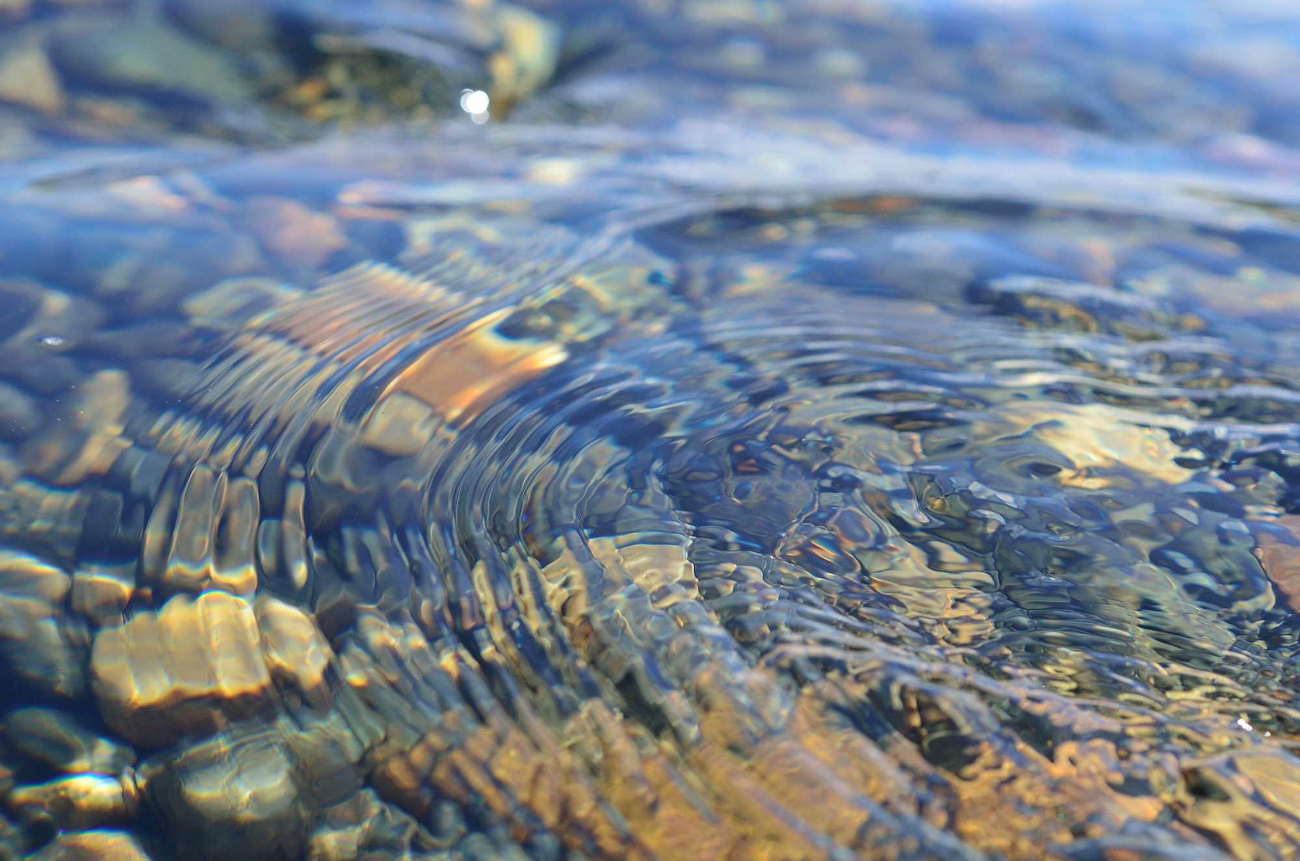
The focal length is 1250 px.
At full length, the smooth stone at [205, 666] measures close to 0.08 meters.
